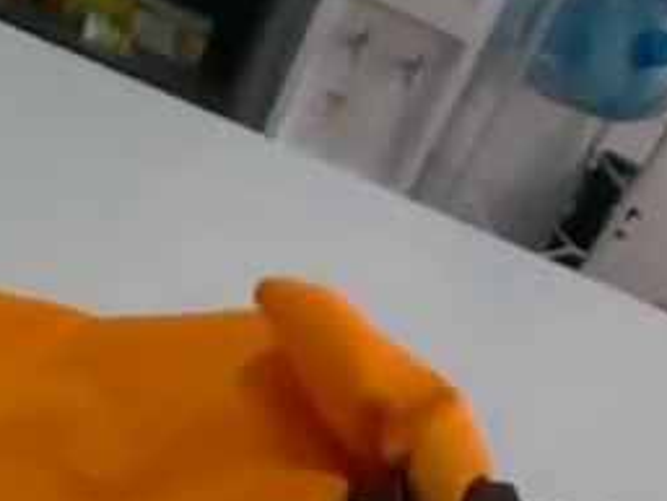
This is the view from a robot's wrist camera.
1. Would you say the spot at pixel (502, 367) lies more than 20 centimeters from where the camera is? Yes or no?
Yes.
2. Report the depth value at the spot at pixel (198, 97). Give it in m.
Approximately 1.689 meters.
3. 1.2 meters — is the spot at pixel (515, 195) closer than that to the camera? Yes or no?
No.
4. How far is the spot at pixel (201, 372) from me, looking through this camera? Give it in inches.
Approximately 11.1 inches.
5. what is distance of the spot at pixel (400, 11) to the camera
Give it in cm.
Approximately 148.5 centimeters.
